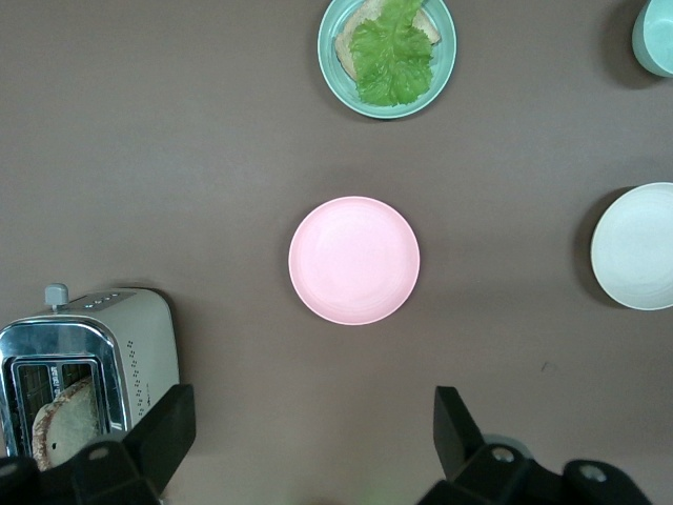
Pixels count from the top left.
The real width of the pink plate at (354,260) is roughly 200 mm.
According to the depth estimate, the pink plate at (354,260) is 640 mm from the camera.
